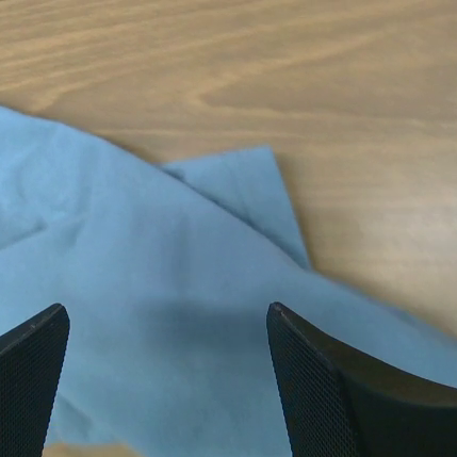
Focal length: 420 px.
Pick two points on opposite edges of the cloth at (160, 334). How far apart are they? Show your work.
Real size ≈ 14.6 cm
Endpoints: (140, 452), (191, 160)
Size in the image = √((191 − 140)² + (452 − 160)²) = 296 px
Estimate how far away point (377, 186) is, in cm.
20.2
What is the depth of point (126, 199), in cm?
21.9
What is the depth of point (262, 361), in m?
0.195
